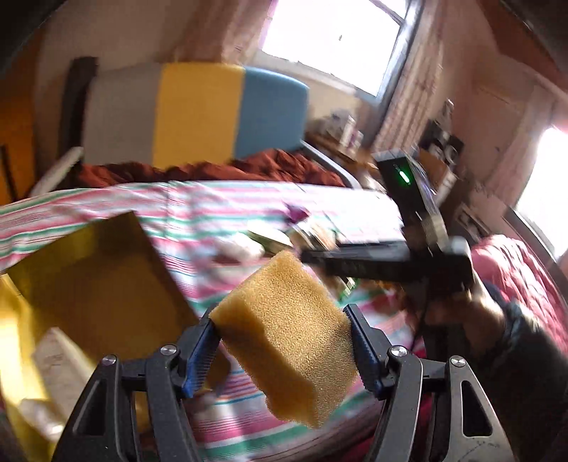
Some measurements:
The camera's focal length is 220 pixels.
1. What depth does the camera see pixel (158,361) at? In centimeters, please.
That's 6.3 centimeters.
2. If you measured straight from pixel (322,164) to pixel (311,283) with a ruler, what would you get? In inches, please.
Best guess: 38.0 inches.
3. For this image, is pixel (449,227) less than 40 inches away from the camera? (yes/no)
No
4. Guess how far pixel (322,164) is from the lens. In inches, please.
37.9 inches from the camera.
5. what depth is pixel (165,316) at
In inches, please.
Depth: 9.1 inches.
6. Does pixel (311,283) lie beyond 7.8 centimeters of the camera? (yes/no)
Yes
